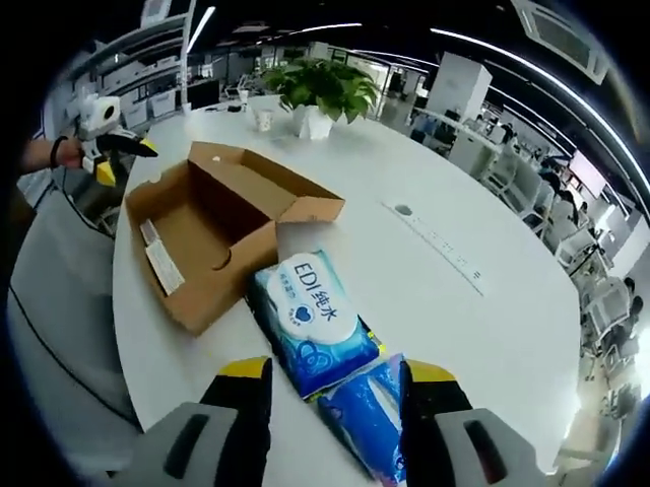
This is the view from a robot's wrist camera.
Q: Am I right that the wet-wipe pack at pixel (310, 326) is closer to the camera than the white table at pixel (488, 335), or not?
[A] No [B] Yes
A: B
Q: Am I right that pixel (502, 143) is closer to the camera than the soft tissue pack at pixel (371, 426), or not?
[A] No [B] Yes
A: A
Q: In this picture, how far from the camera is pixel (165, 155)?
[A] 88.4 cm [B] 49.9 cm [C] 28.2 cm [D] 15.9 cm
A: B
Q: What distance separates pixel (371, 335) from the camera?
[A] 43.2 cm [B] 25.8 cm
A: B
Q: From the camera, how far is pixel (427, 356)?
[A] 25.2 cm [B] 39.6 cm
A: A
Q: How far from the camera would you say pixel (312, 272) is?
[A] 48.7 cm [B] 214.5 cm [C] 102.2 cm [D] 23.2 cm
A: D
